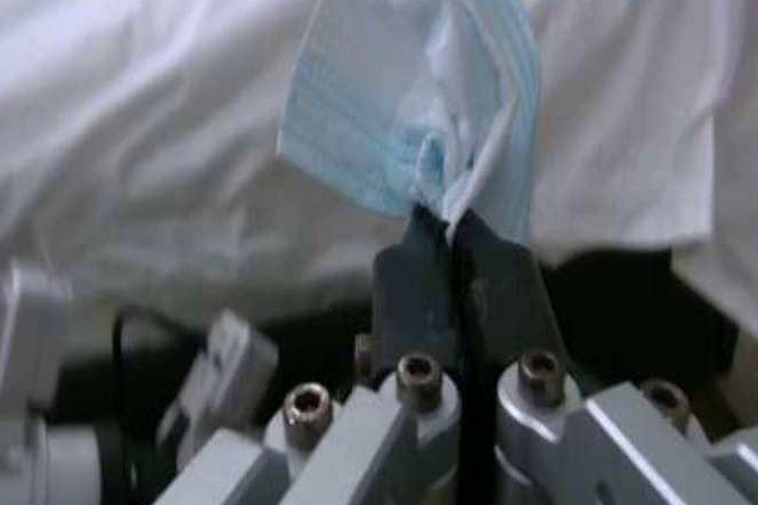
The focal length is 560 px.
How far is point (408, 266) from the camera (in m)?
0.118
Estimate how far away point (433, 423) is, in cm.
8.9
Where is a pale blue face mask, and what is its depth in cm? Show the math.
Position in the image: (410, 107)
Edge pixels: (298, 59), (538, 77)
Size in the image = √((538 − 298)² + (77 − 59)²) = 241 px
True size ≈ 5.9 cm
Distance = focal length × true size ÷ size in the image = 560 × 5.9 ÷ 241 = 13.7 cm
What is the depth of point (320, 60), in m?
0.137
